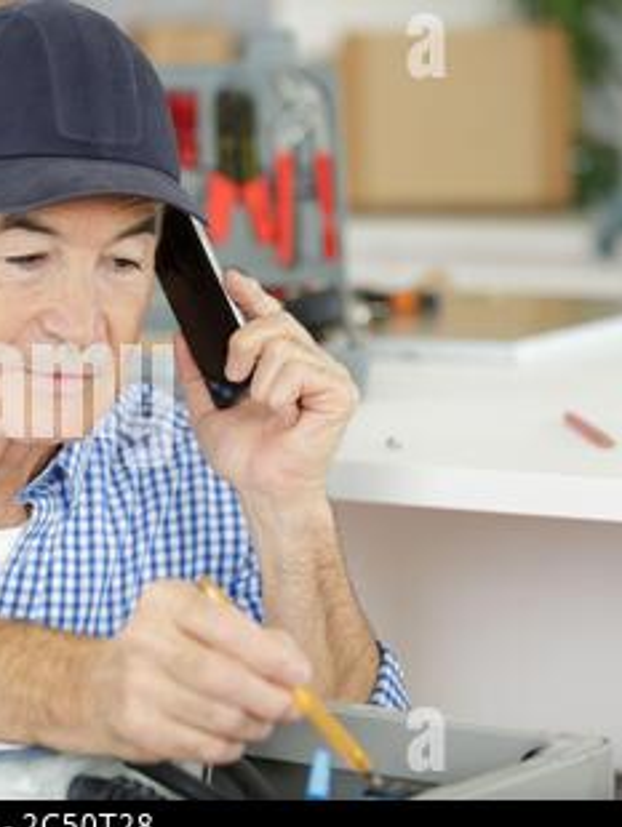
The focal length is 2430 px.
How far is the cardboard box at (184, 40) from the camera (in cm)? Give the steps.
Edges: (134, 40), (238, 40)
Real size ≈ 23.6 cm
Size in pixels = 238 − 134 = 104 px
Depth = focal length × real size / size in pixels = 2430 × 23.6 / 104 = 551.4 cm
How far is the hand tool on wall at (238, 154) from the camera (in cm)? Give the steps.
Edges: (238, 87), (257, 238)
Real size ≈ 14.9 cm
Size in pixels = √((257 − 238)² + (238 − 87)²) = 152 px
Depth = focal length × real size / size in pixels = 2430 × 14.9 / 152 = 238.2 cm
